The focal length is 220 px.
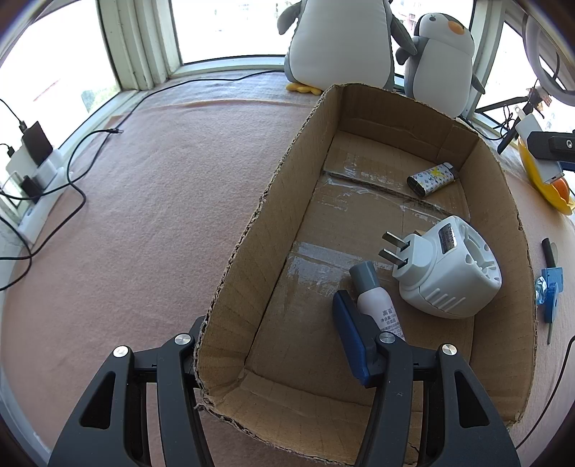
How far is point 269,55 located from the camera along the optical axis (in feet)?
1.147

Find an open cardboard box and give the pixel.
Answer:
[251,230]

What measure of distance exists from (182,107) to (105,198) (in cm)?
18.6

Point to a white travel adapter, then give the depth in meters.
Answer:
(449, 266), 0.086 meters

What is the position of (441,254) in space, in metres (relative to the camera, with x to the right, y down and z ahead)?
(0.082, 0.008, 0.093)

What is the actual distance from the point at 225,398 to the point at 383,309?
0.283ft

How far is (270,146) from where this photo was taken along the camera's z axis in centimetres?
20.9

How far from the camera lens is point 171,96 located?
0.314 metres

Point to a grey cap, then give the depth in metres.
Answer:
(364, 276), 0.117 metres

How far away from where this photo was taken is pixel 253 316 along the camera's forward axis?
107 millimetres

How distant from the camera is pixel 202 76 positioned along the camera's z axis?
356mm

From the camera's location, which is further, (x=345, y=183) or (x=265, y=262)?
(x=345, y=183)

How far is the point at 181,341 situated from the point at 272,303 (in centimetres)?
6.3

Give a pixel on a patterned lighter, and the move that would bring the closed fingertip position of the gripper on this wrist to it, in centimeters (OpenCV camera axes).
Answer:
(433,178), offset (14.0, -9.1, 3.5)

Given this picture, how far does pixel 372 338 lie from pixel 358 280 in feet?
0.149

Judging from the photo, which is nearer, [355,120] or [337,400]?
[337,400]

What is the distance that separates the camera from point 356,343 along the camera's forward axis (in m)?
0.079

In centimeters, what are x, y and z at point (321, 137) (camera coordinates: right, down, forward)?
(3.0, -8.0, 15.9)

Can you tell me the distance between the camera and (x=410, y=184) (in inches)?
6.74

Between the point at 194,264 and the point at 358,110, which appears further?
the point at 358,110

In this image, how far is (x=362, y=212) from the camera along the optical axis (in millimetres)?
162
